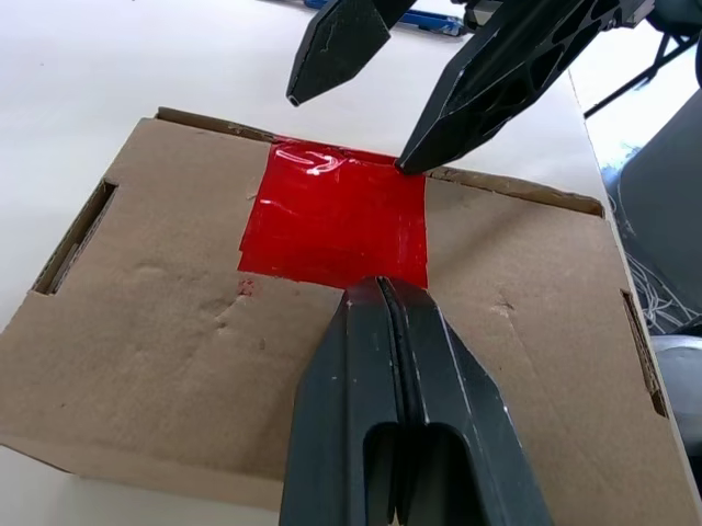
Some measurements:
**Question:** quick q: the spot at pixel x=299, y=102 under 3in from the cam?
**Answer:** no

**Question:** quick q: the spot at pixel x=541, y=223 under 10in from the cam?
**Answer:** yes

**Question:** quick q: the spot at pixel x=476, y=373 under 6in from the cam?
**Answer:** yes

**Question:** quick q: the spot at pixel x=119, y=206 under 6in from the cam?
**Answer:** yes

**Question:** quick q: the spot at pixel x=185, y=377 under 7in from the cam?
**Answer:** yes

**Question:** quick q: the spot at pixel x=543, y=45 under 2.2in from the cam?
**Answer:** no

